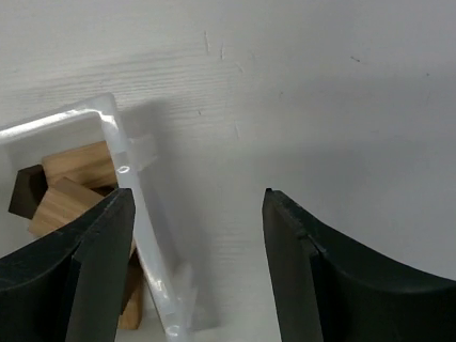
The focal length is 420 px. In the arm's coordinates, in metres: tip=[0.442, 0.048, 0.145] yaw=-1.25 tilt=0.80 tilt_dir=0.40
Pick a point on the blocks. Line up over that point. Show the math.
Blocks: at (68, 187)
Spot straight below the gripper: (217, 158)
Error right in the picture ≈ -0.089 m
Error up in the picture ≈ -0.014 m
Picture right, in the arm's axes = (cos(yaw), sin(yaw)) = (cos(-1.25), sin(-1.25)) = (0.315, -0.949)
Picture up, in the arm's axes = (-sin(yaw), cos(yaw)) = (0.949, 0.315)
Move = error right × picture right + error up × picture up = -0.089 × (0.315, -0.949) + (-0.014) × (0.949, 0.315) = (-0.041, 0.080) m
Target = tip + move = (0.442, 0.048) + (-0.041, 0.080) = (0.401, 0.128) m
Length of the move = √((-0.041)² + 0.080²) = 0.090 m
Lined up before the move (within 0.02 m)? 0.090 ≥ 0.02, so no
